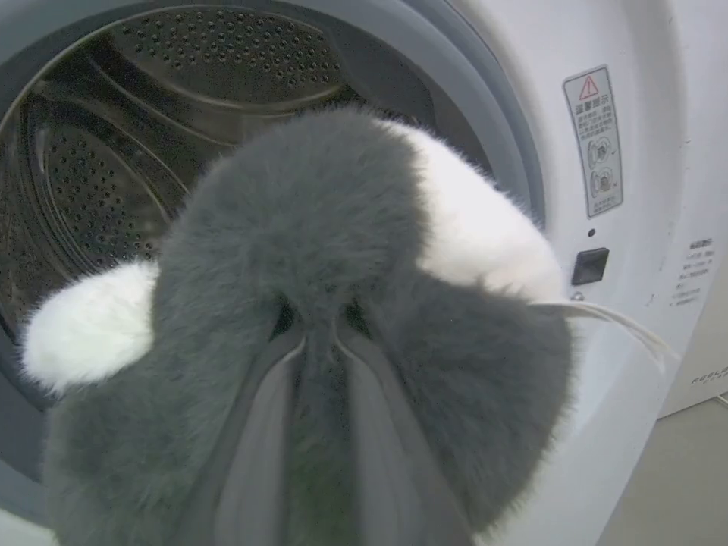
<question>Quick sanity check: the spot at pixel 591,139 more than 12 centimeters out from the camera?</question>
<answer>yes</answer>
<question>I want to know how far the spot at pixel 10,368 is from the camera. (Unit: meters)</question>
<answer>0.205</answer>
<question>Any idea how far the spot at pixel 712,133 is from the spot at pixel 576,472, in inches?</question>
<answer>10.1</answer>
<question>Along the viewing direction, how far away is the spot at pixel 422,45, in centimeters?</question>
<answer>15.2</answer>
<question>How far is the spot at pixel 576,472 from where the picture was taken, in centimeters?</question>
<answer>30.7</answer>
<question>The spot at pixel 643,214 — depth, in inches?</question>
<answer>9.0</answer>
